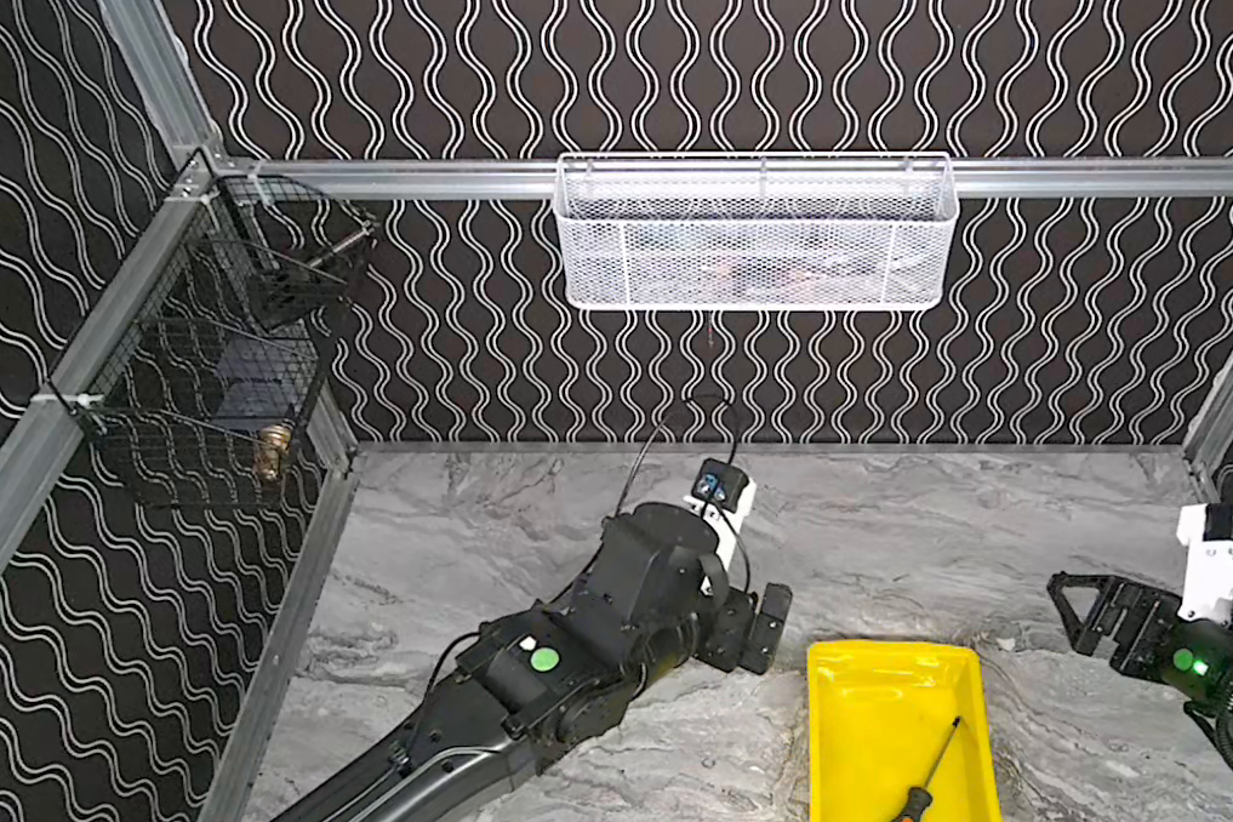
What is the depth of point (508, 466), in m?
1.21
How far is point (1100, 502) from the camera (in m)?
1.18
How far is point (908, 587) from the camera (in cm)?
108.4
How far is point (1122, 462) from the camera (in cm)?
121.8
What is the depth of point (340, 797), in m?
0.45
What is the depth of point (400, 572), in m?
1.11
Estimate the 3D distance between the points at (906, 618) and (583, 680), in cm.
62.7
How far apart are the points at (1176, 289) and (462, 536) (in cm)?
91.7
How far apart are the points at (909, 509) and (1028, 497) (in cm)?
15.6
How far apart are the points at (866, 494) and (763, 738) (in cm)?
38.3
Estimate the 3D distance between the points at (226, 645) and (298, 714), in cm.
12.0
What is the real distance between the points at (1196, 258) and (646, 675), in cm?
87.5
